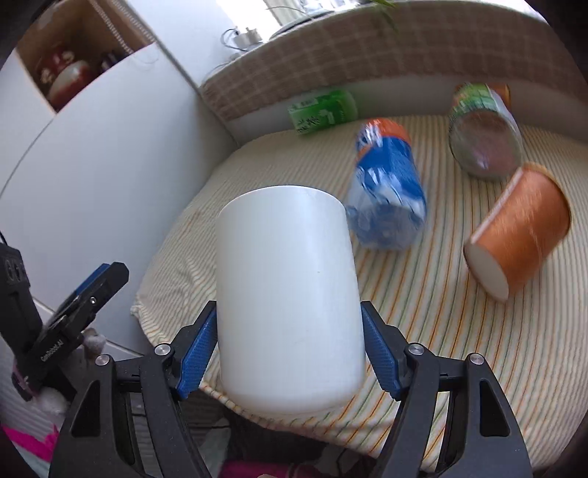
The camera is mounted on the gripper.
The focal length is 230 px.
[request] Relative to the striped cloth at (440, 330), how far back does the green bottle at (323, 110) sit?
[reply] 8.1 inches.
[request] The spot at pixel (453, 345) is how far from the camera?
[reply] 4.5 inches.
[request] What distance is the blue bottle at (385, 184) from the camera at?
[reply] 5.6 inches.
[request] Camera-wise, the spot at pixel (440, 263) or the plain white cup at (288, 294), which is closer?
[reply] The plain white cup at (288, 294).
[request] For this image, is the camera closer to the spot at pixel (250, 373) or not, when compared with the spot at pixel (323, 436)? Write 1 for yes and 0 for no.
[reply] 1
[request] For this image, determine the depth of the spot at pixel (221, 141).
[reply] 21.8 inches.
[request] ok so the spot at pixel (172, 116) and the spot at pixel (305, 342), which one is further away from the camera in this shot
[reply] The spot at pixel (172, 116).
